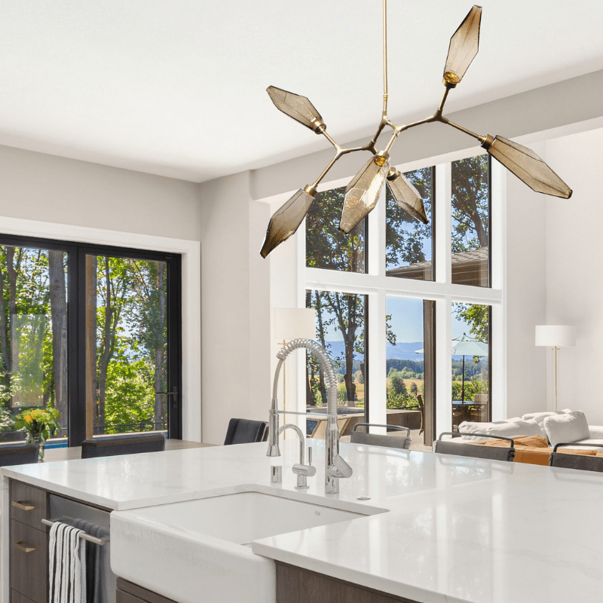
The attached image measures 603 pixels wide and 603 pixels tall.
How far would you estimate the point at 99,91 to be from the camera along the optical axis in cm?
394

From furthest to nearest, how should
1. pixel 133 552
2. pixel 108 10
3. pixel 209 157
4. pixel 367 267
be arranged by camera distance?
pixel 367 267 → pixel 209 157 → pixel 108 10 → pixel 133 552

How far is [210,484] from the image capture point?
2.12 m

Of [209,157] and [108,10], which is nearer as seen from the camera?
[108,10]

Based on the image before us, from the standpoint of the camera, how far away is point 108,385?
220 inches

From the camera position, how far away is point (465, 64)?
1870 millimetres

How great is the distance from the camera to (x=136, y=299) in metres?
5.81

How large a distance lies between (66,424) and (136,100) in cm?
267

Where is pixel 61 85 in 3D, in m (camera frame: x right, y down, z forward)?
(-1.37, -1.23, 3.85)

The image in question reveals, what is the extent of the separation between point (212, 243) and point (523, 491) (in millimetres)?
4429

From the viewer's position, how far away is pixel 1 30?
3211mm

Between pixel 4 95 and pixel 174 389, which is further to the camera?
pixel 174 389

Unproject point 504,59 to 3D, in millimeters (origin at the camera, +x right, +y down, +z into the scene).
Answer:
(1061, -1262, 3531)

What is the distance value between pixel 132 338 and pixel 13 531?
341 cm

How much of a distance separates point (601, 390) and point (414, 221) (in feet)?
11.1

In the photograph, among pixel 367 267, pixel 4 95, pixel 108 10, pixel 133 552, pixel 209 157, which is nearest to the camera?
pixel 133 552

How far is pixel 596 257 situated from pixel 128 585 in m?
8.54

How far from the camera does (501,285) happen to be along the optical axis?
898 centimetres

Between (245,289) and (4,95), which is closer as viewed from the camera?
(4,95)

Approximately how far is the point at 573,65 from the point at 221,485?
9.55 feet

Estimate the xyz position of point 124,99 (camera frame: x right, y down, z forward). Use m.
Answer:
(-1.06, -1.22, 4.06)

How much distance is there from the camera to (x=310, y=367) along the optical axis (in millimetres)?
6582

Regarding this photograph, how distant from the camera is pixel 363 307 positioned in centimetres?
727
